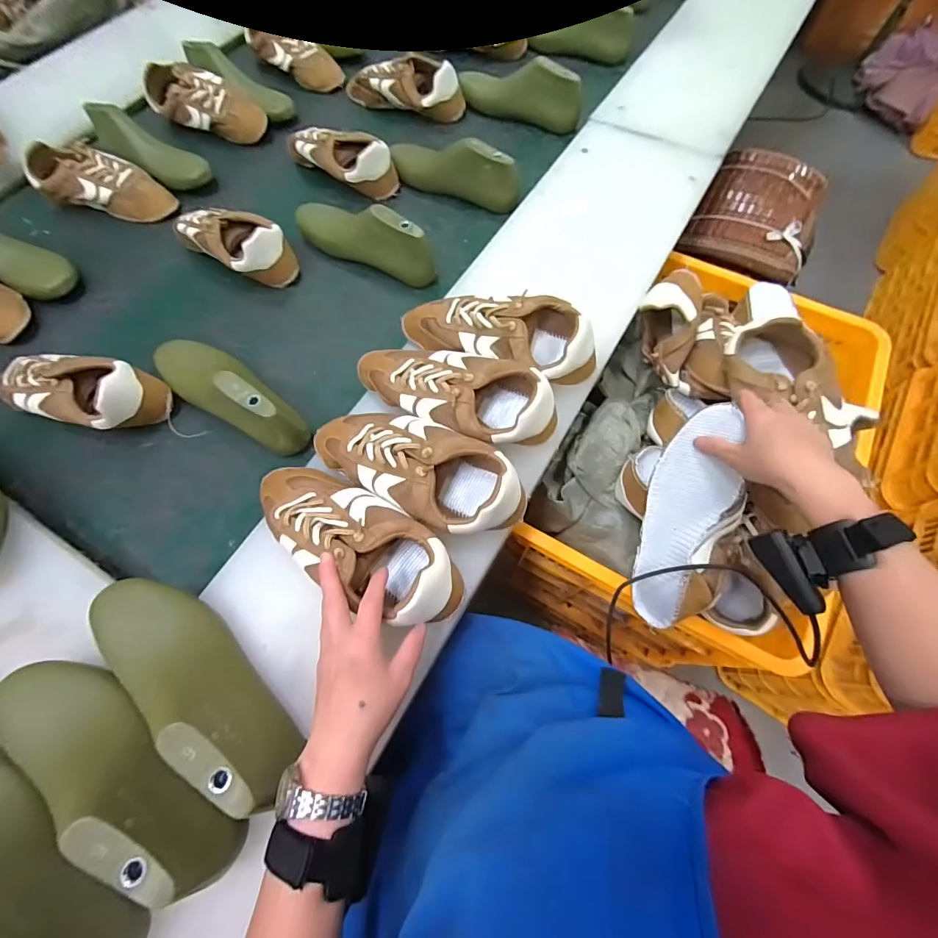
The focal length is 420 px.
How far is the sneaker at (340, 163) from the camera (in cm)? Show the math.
Opposite edges: (291, 133), (400, 187)
True span across the view: about 21.5 cm
Span in the image = sqrt((400 - 291)^2 + (187 - 133)^2) = 122 px
Depth = focal length * true span / span in the image = 420 * 21.5 / 122 = 74.0 cm
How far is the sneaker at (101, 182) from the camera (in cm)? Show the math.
Opposite edges: (24, 161), (179, 202)
True span across the view: about 28.3 cm
Span in the image = sqrt((179 - 24)^2 + (202 - 161)^2) = 160 px
Depth = focal length * true span / span in the image = 420 * 28.3 / 160 = 74.3 cm
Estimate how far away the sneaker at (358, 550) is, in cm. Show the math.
Opposite edges: (260, 487), (455, 610)
True span across the view: about 23.5 cm
Span in the image = sqrt((455 - 260)^2 + (610 - 487)^2) = 231 px
Depth = focal length * true span / span in the image = 420 * 23.5 / 231 = 42.7 cm
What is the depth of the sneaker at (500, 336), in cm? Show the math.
Opposite edges: (402, 317), (595, 368)
True span across the view: about 24.9 cm
Span in the image = sqrt((595 - 402)^2 + (368 - 317)^2) = 200 px
Depth = focal length * true span / span in the image = 420 * 24.9 / 200 = 52.3 cm
